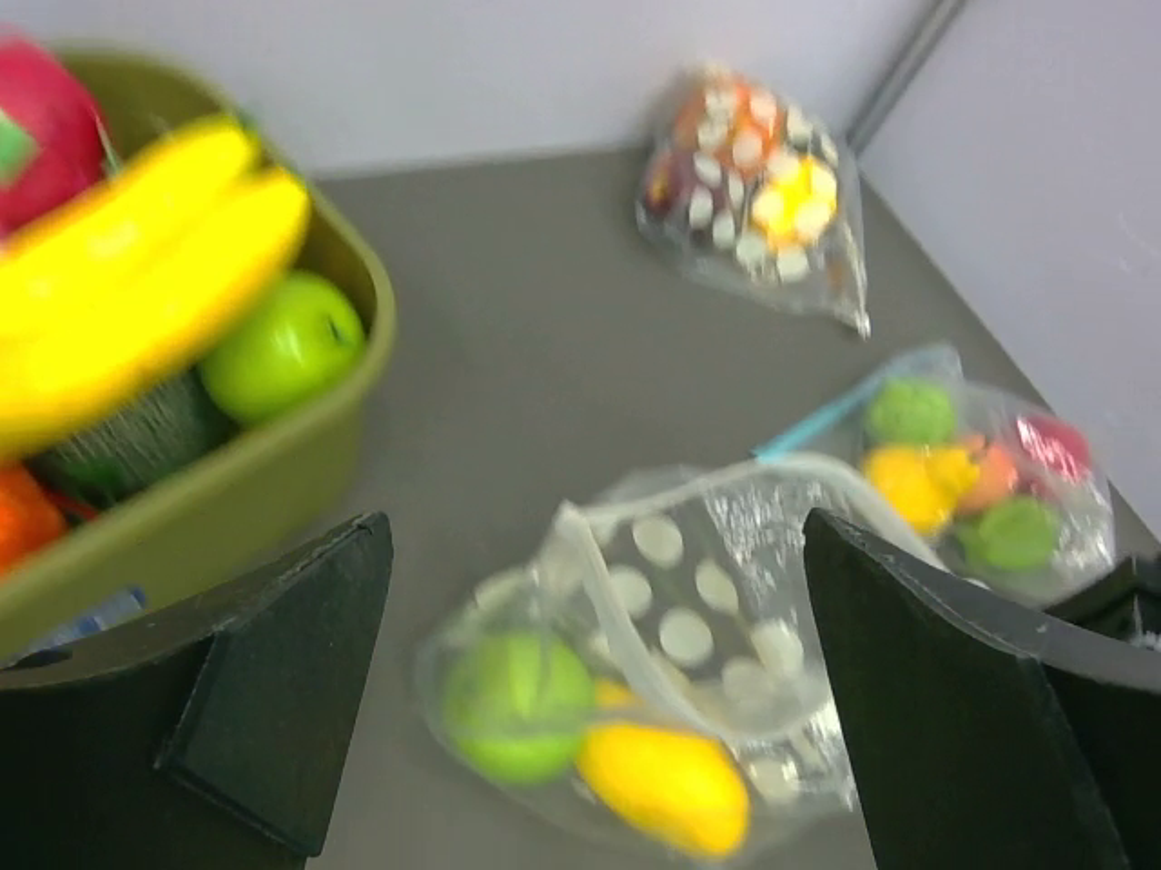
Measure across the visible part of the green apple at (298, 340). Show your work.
Physical size ≈ 8.1 cm
Endpoints: (228, 416), (342, 294)
Size in the image = √((342 − 228)² + (416 − 294)²) = 167 px
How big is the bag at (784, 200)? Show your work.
Physical size ≈ 22.3 cm
Endpoints: (652, 154), (861, 227)
Size in the image = √((861 − 652)² + (227 − 154)²) = 221 px
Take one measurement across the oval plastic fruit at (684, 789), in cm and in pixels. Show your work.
Physical size ≈ 10.5 cm
Endpoints: (584, 746), (749, 818)
Size in the image = √((749 − 584)² + (818 − 746)²) = 180 px
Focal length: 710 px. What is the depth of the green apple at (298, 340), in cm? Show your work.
Depth = focal length × physical size / size in the image = 710 × 8.1 / 167 = 34.4 cm
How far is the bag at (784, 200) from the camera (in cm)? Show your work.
Depth = focal length × physical size / size in the image = 710 × 22.3 / 221 = 71.6 cm
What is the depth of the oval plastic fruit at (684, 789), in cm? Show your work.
Depth = focal length × physical size / size in the image = 710 × 10.5 / 180 = 41.4 cm
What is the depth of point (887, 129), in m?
0.843
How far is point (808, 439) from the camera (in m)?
0.596
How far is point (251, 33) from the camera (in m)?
0.487
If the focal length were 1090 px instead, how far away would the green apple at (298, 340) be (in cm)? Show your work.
Depth = focal length × physical size / size in the image = 1090 × 8.1 / 167 = 52.9 cm
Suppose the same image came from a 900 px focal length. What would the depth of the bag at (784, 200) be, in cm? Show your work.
Depth = focal length × physical size / size in the image = 900 × 22.3 / 221 = 90.8 cm
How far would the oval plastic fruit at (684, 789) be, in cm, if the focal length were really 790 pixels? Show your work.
Depth = focal length × physical size / size in the image = 790 × 10.5 / 180 = 46.1 cm
